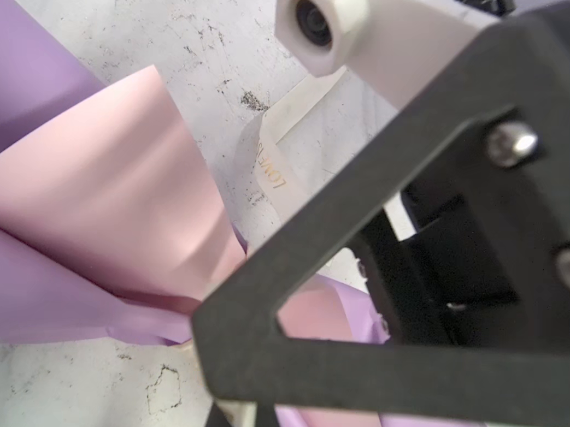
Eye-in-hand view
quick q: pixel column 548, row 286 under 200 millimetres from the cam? yep
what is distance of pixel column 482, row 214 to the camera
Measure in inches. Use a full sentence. Pixel column 482, row 214 has a depth from the camera of 3.1 inches.
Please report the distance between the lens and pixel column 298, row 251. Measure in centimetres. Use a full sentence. From the viewpoint of this photo, pixel column 298, row 251 is 6.8 centimetres away.
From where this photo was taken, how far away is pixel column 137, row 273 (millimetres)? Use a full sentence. Measured from the camera, pixel column 137, row 273 is 164 millimetres away.
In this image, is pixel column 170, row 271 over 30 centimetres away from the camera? nope
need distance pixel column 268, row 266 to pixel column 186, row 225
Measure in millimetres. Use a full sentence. Pixel column 186, row 225 lies at a distance from pixel column 268, row 266 of about 107 millimetres.
